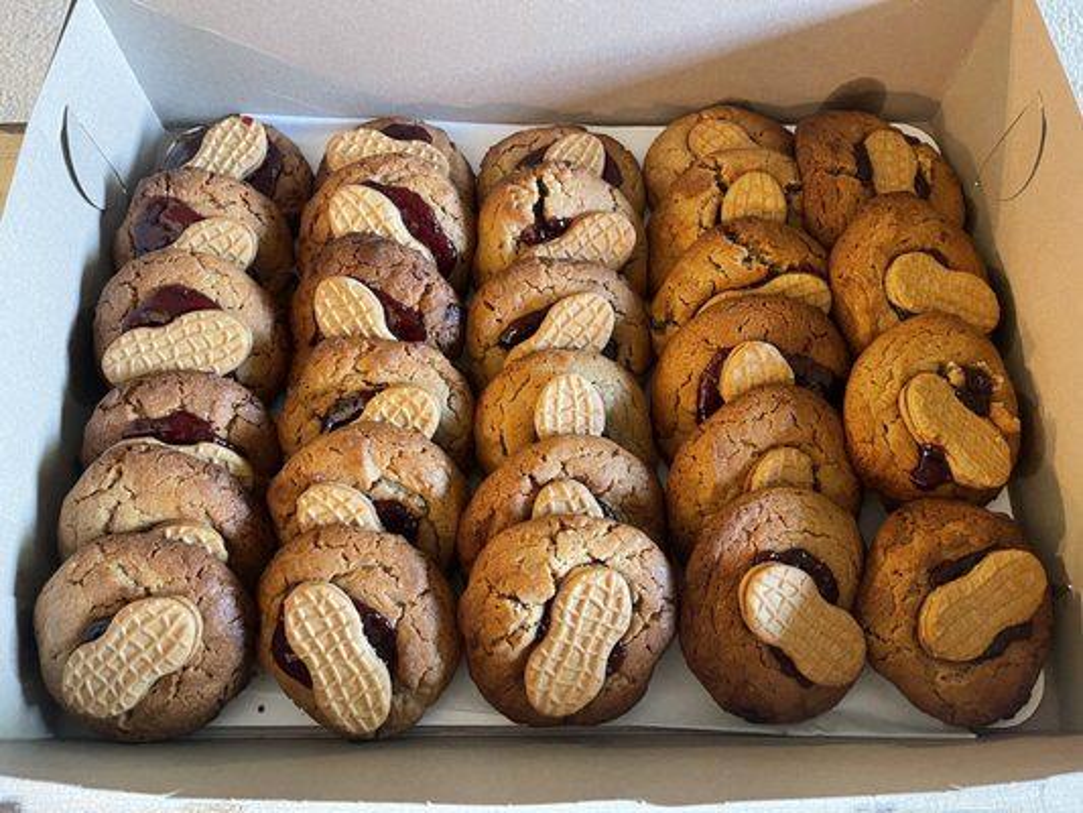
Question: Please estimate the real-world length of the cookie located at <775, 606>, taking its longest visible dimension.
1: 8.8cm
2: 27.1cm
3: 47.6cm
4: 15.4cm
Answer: 1: 8.8cm

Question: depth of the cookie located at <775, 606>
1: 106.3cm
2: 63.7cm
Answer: 2: 63.7cm

